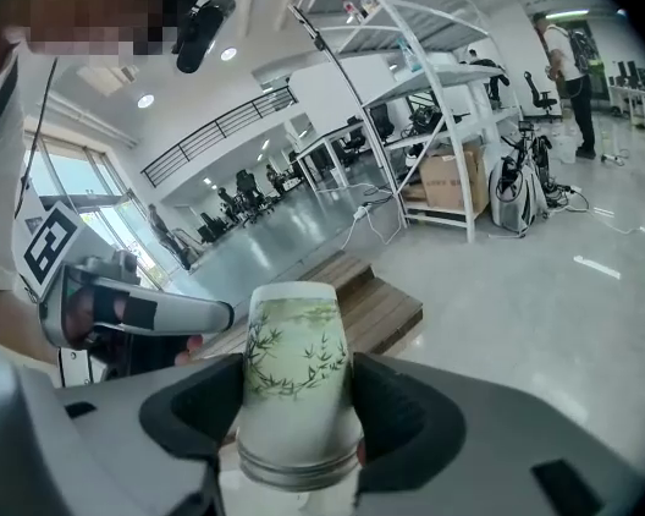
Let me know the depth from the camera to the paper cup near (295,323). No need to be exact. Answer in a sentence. The camera sees the paper cup near (295,323) at a depth of 3in.
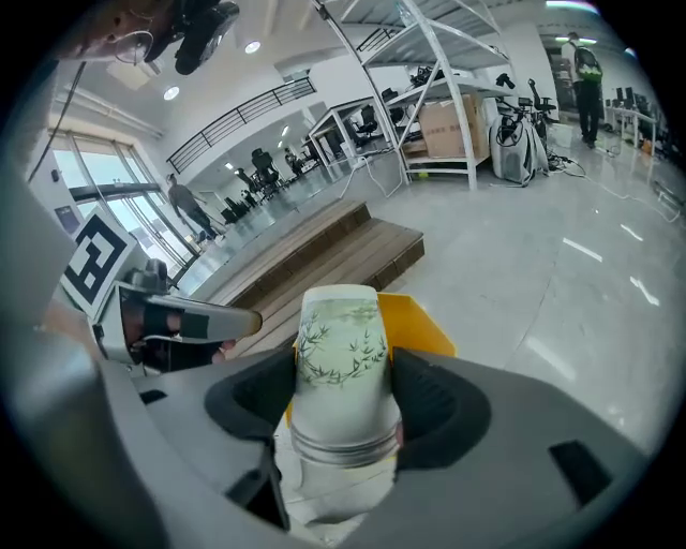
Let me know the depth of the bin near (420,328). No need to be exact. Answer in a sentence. The camera sees the bin near (420,328) at a depth of 8in.
